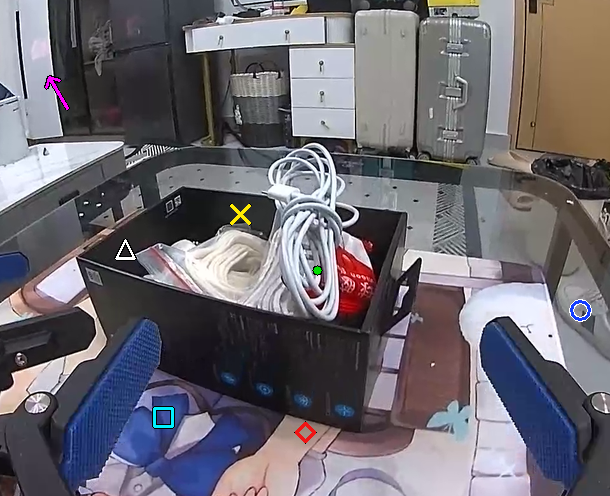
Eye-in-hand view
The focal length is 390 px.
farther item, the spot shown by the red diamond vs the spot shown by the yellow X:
the spot shown by the yellow X
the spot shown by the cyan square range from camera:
7.8 in
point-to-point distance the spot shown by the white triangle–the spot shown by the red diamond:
6.4 in
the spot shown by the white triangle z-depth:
9.7 in
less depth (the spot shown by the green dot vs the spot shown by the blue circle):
the spot shown by the green dot
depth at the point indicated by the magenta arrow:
93.7 in
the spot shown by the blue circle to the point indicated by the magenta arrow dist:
133.2 in
